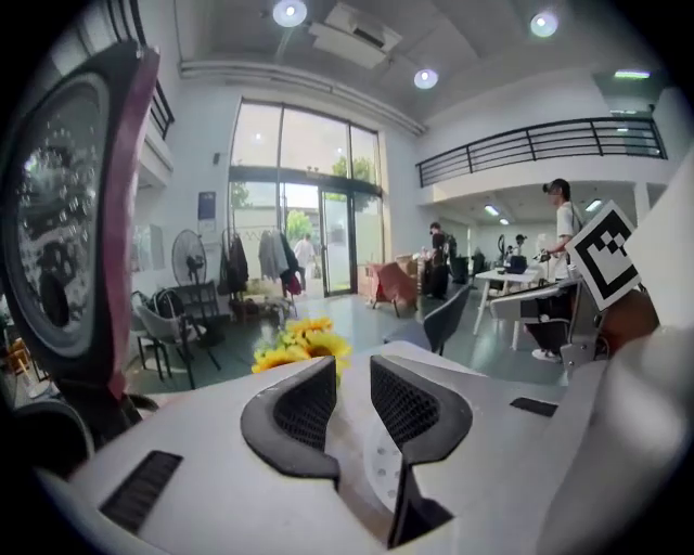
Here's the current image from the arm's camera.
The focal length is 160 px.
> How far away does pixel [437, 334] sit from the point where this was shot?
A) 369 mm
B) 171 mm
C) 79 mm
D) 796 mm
D) 796 mm
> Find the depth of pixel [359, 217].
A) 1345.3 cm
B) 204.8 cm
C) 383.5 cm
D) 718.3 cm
C) 383.5 cm
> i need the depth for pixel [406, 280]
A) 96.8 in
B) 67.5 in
A) 96.8 in
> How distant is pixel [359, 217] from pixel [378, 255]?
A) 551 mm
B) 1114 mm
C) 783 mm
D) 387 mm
B) 1114 mm
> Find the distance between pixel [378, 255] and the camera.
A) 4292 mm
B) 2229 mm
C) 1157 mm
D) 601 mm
A) 4292 mm
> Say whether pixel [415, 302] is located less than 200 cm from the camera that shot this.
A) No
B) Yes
A) No
